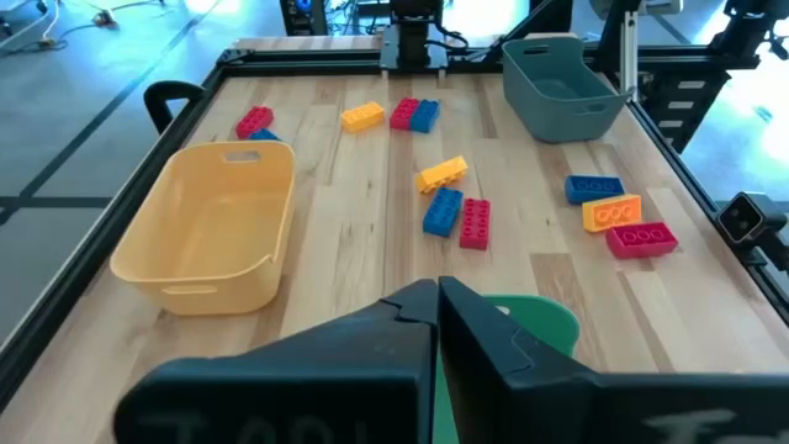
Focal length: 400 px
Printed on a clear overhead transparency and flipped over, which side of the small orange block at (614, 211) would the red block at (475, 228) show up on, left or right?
right

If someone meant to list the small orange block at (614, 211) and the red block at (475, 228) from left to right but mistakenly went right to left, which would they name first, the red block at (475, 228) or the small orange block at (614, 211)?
the small orange block

